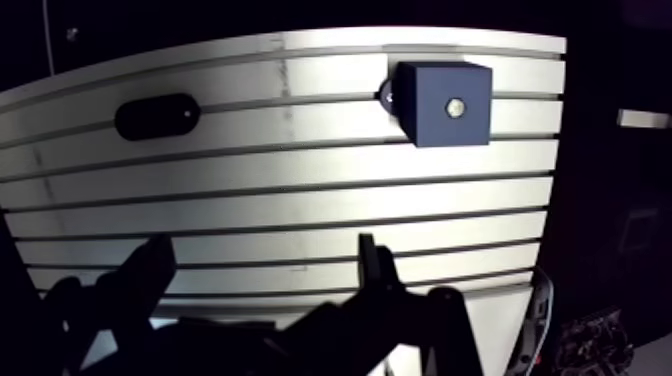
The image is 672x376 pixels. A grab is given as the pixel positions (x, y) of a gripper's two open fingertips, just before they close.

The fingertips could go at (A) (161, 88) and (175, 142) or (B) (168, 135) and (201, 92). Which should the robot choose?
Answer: A

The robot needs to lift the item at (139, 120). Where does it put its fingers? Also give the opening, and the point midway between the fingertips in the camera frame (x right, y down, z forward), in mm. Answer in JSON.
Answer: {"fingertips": [[153, 88], [160, 144]], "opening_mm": 65, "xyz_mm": [-194, -90, 386]}

